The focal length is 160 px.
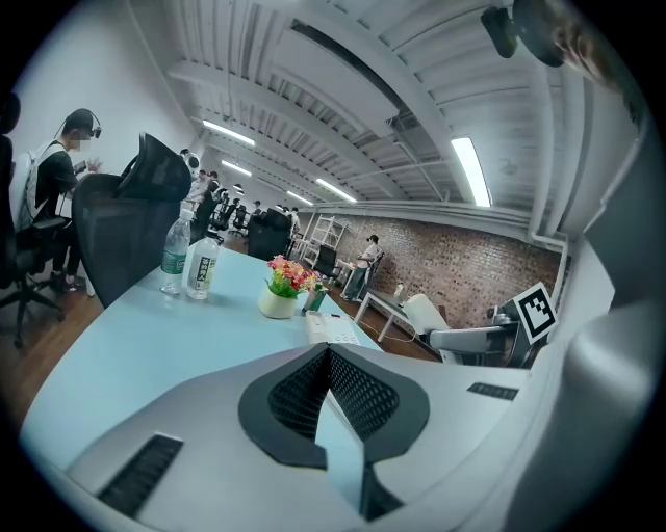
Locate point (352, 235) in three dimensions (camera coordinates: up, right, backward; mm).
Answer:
(936, 651, -4854)

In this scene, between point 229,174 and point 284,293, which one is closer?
point 284,293

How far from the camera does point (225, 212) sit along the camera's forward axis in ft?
10.822

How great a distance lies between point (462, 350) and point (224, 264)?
33.71 inches

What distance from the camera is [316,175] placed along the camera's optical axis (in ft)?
12.840

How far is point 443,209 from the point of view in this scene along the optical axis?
2.386m

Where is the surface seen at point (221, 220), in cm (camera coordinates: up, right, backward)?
(108.0, -268.1, -329.5)

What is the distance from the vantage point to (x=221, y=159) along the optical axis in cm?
381.5

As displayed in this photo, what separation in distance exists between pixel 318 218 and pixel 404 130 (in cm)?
433.5

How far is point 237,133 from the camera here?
2.249 m

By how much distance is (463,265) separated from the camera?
2.271 metres

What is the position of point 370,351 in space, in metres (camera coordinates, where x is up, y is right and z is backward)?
(-0.055, 0.025, -0.091)

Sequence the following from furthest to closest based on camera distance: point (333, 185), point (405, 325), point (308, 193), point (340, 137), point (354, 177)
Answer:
point (308, 193) > point (333, 185) > point (354, 177) > point (405, 325) > point (340, 137)

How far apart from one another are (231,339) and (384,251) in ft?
12.436

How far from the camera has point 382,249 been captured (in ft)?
11.909

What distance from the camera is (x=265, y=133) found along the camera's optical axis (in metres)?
2.912

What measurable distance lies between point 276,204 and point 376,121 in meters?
4.293

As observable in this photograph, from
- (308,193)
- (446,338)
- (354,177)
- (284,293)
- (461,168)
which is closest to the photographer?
(446,338)

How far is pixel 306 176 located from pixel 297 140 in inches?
63.25

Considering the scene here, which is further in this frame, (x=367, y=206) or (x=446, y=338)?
(x=367, y=206)

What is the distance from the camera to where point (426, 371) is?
0.061 metres

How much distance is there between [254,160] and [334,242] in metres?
3.645
